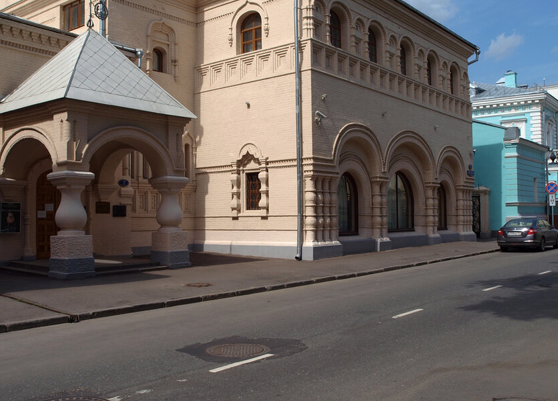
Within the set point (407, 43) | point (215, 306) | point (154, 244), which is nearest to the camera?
point (215, 306)

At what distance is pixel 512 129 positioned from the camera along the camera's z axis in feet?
118

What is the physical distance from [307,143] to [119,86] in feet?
22.4

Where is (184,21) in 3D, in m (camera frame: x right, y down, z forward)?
(-3.62, -6.87, 23.14)

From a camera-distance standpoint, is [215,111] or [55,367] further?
[215,111]

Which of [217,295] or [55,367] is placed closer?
[55,367]

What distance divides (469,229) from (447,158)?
12.5ft

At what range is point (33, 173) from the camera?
1742 cm

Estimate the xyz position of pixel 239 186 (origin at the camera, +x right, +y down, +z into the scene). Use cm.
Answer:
(-144, -52, 2197)

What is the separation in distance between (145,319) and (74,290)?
3268 mm

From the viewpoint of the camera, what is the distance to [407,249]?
80.4ft

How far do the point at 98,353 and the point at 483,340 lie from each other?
4931mm

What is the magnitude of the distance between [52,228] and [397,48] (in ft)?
51.4

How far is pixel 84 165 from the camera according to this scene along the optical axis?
1460cm

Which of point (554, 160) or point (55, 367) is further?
point (554, 160)

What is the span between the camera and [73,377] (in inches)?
249

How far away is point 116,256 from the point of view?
18774 mm

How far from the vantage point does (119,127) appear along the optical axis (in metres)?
15.4

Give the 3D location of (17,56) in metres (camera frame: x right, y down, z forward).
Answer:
(-7.63, -4.21, 17.46)

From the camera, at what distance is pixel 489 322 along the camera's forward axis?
9206 millimetres

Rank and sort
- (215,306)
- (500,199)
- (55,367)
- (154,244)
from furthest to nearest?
(500,199)
(154,244)
(215,306)
(55,367)

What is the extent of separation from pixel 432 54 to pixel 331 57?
30.4 ft

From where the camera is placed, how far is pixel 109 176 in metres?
18.9
